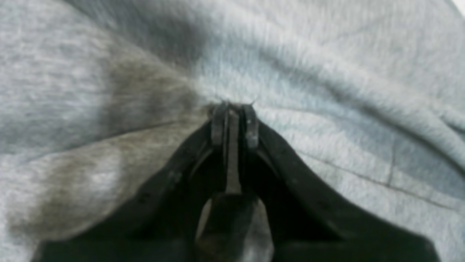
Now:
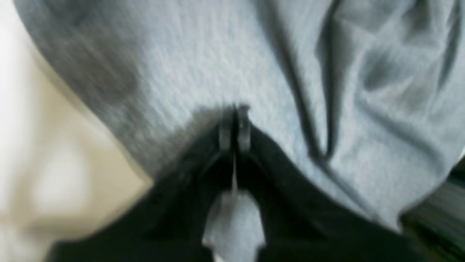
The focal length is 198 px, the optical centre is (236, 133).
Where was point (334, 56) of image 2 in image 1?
out of view
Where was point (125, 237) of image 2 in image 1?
on the gripper
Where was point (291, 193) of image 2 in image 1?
on the gripper
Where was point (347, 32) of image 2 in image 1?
out of view
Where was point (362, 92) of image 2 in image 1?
out of view
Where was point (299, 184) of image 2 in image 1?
on the gripper
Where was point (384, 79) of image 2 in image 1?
out of view
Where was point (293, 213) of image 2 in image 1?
on the gripper
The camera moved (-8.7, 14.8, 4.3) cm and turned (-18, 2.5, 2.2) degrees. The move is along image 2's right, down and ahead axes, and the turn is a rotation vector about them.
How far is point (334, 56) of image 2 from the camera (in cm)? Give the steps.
Match in image 1: out of view, so can't triangulate
Depth by eye ≈ 12.2 cm
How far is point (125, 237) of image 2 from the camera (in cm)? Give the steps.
Match in image 1: it moves with the camera, so can't triangulate
Depth by eye ≈ 4.8 cm
